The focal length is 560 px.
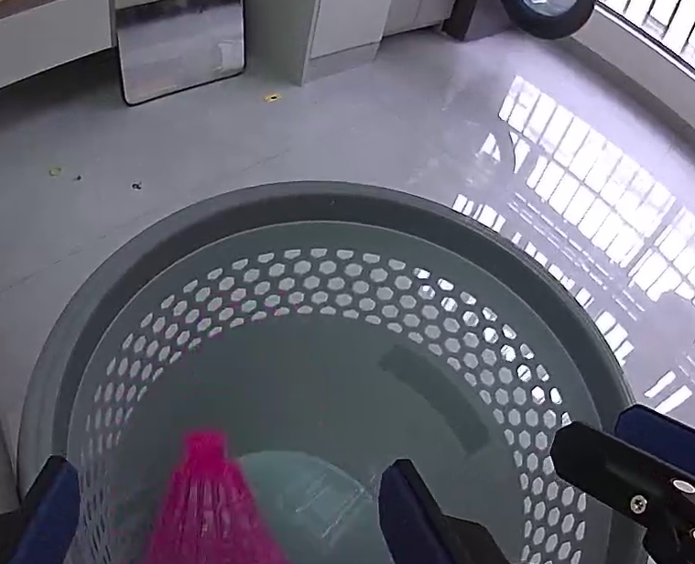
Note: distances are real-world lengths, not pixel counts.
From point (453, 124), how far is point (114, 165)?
1.047 metres

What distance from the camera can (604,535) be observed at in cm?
21.4

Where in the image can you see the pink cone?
(214, 549)

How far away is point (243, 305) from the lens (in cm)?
30.7

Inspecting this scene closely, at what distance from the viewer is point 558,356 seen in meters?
0.275

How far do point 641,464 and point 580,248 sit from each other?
1.509 meters

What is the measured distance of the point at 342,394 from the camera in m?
0.384

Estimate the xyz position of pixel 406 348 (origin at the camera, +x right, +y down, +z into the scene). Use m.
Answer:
(0.037, 0.040, 0.346)

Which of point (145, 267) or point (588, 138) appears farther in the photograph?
point (588, 138)

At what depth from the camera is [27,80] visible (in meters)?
1.402

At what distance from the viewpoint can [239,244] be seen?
0.271 m

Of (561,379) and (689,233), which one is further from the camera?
(689,233)

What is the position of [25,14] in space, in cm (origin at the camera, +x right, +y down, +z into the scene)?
(-69.0, -63.2, 101.6)

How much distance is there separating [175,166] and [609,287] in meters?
1.192

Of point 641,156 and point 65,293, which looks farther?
point 641,156

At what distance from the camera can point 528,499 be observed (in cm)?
28.6

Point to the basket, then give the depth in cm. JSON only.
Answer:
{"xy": [321, 222], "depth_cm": 28.6}

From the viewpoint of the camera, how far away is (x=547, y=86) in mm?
2163

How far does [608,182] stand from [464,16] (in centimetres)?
88.7
